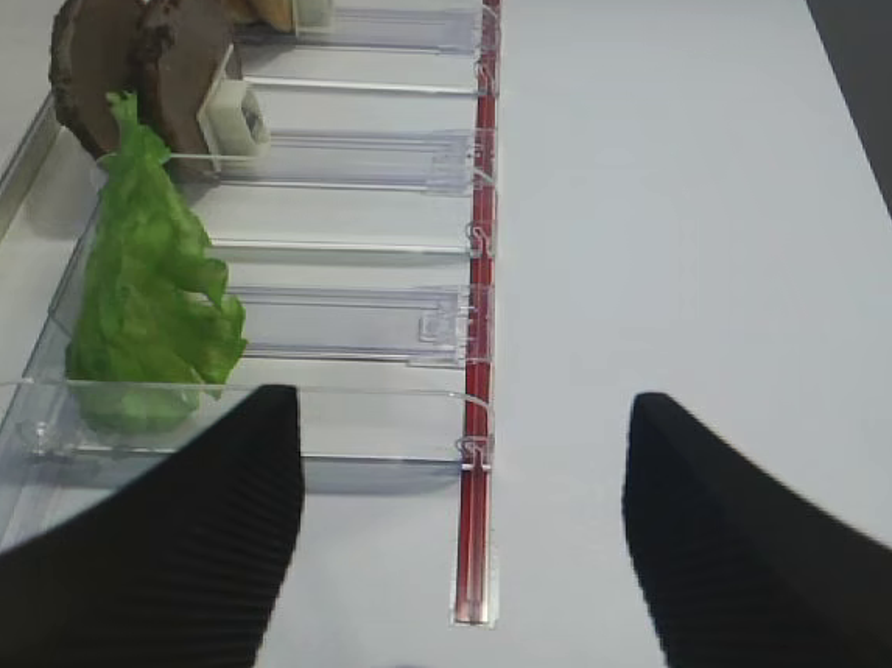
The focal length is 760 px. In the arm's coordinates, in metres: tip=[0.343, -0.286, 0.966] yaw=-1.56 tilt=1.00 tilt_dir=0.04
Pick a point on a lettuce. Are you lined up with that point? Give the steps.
Lettuce: at (143, 302)
Going straight down, the gripper lands at: (489, 634)
Offset right in the image ≈ -0.122 m
Offset up in the image ≈ 0.099 m
Image right, in the arm's axes = (cos(yaw), sin(yaw)) = (cos(-1.56), sin(-1.56)) = (0.011, -1.000)
Image up, in the arm's axes = (-sin(yaw), cos(yaw)) = (1.000, 0.011)
Move = offset right × image right + offset up × image up = -0.122 × (0.011, -1.000) + 0.099 × (1.000, 0.011) = (0.098, 0.123) m
New position = tip + move = (0.343, -0.286) + (0.098, 0.123) = (0.441, -0.163) m
Distance to move = √(0.098² + 0.123²) = 0.157 m
Lined up (within 0.02 m)? 0.157 ≥ 0.02, so no
